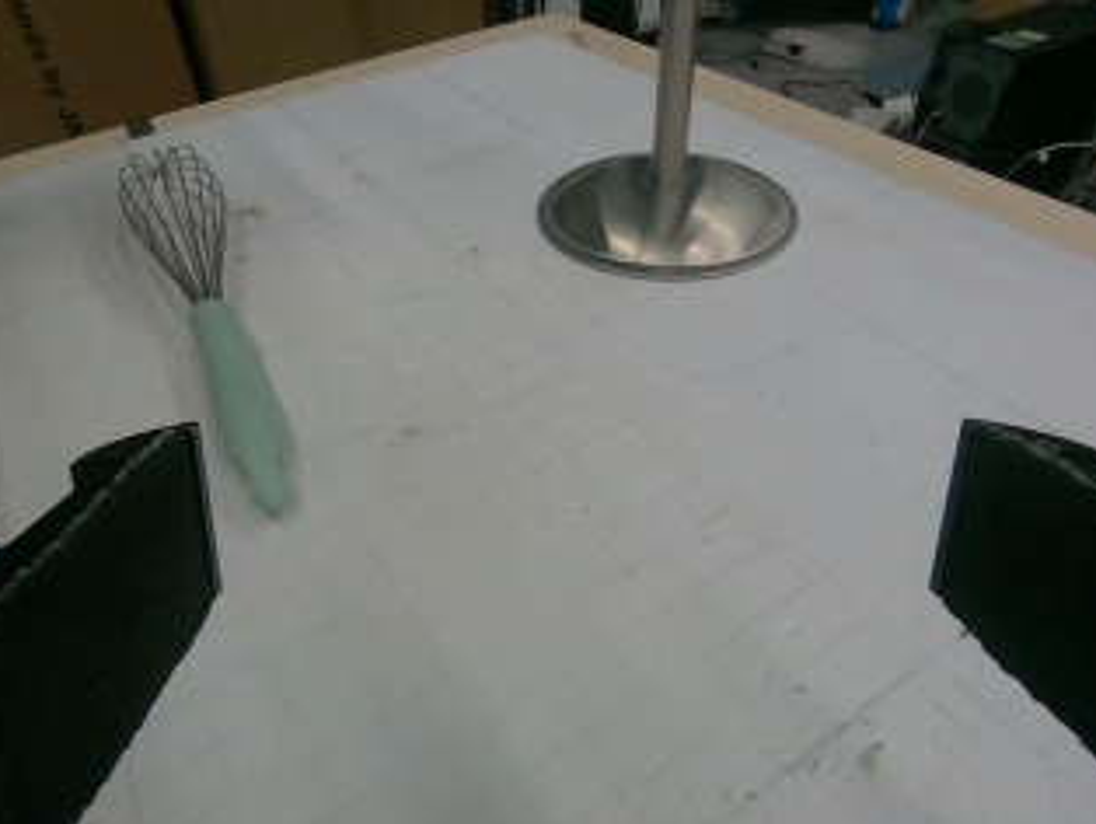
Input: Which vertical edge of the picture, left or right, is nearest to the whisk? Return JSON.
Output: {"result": "left"}
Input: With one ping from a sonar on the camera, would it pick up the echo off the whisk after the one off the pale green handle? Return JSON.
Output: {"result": "yes"}
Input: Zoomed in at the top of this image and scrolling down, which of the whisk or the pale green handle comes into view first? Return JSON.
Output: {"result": "the whisk"}
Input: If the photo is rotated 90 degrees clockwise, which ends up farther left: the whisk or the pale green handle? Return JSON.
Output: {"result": "the pale green handle"}
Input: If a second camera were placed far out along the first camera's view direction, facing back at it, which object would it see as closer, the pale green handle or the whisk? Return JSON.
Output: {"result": "the whisk"}
